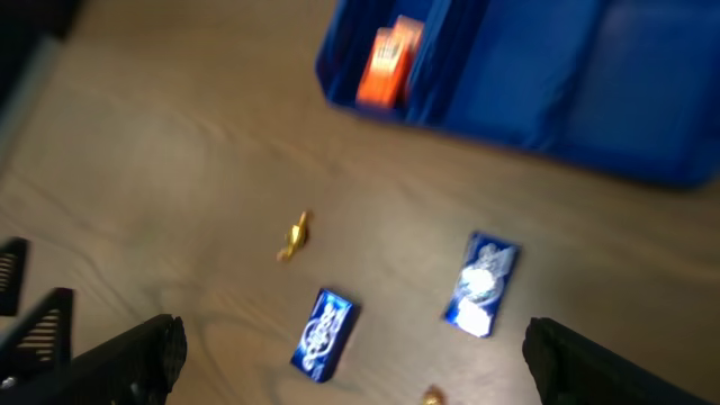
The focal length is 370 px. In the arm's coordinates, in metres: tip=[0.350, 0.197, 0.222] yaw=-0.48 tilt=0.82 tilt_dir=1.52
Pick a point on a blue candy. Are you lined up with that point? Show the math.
Blue candy: at (479, 285)
Where the gripper would land if lowered vertically: (469, 306)
Gap right in the picture ~ 0.008 m
Gap up in the picture ~ 0.017 m
Picture right, in the arm's axes = (cos(yaw), sin(yaw)) = (cos(-0.48), sin(-0.48)) = (0.887, -0.462)
Picture up, in the arm's axes = (-sin(yaw), cos(yaw)) = (0.462, 0.887)
Move = gap right * picture right + gap up * picture up = 0.008 * (0.887, -0.462) + 0.017 * (0.462, 0.887) = (0.015, 0.011) m
New position = tip + move = (0.350, 0.197) + (0.015, 0.011) = (0.365, 0.208) m
Length of the move = sqrt(0.015**2 + 0.011**2) = 0.019 m
Lined up (within 0.02 m)? 0.019 < 0.02, so yes
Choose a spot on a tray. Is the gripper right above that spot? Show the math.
Tray: at (563, 78)
Where the gripper would land if lowered vertically: (469, 306)
Gap right in the picture ~ 0.083 m
Gap up in the picture ~ 0.190 m
Picture right, in the arm's axes = (cos(yaw), sin(yaw)) = (cos(-0.48), sin(-0.48)) = (0.887, -0.462)
Picture up, in the arm's axes = (-sin(yaw), cos(yaw)) = (0.462, 0.887)
Move = gap right * picture right + gap up * picture up = 0.083 * (0.887, -0.462) + 0.190 * (0.462, 0.887) = (0.161, 0.130) m
New position = tip + move = (0.350, 0.197) + (0.161, 0.130) = (0.511, 0.327) m
Length of the move = sqrt(0.161**2 + 0.130**2) = 0.207 m
Lined up (within 0.02 m)? 0.207 >= 0.02, so no
